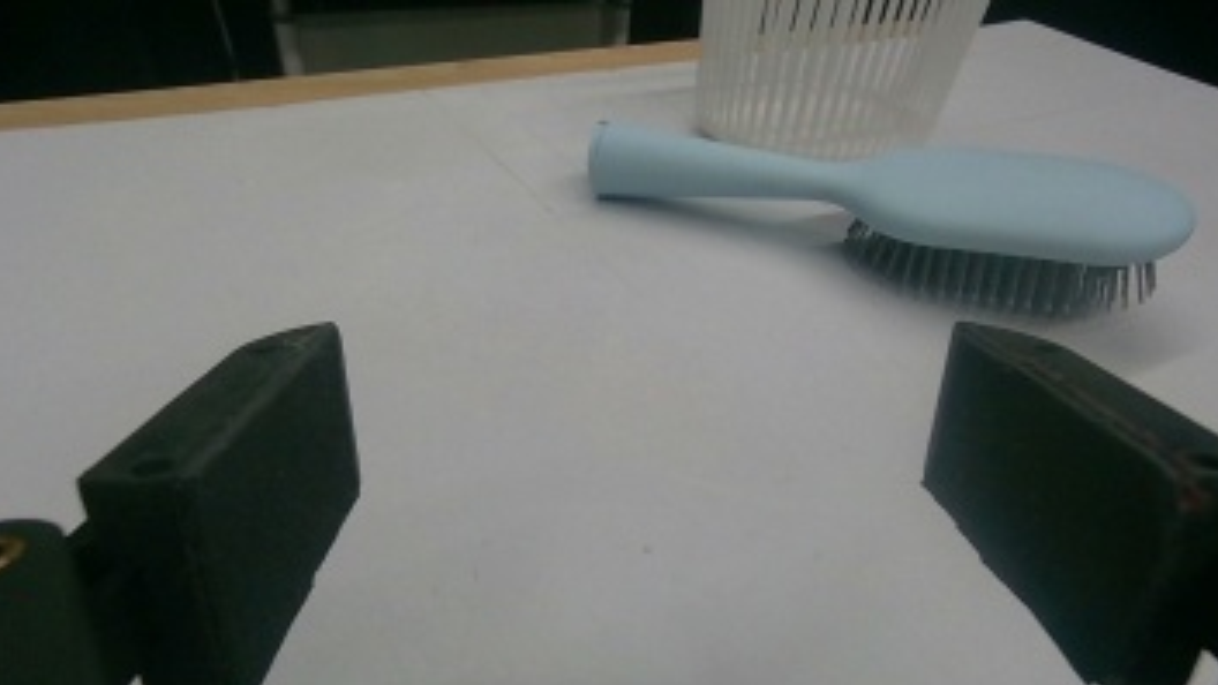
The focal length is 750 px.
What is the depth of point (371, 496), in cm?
19.2
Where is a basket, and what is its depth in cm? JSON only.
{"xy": [828, 74], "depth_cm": 33.0}
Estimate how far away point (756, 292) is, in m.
0.281
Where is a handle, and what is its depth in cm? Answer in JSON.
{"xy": [648, 164], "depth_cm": 30.9}
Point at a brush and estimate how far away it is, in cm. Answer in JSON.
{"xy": [1005, 233], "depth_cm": 26.0}
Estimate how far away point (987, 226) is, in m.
0.261
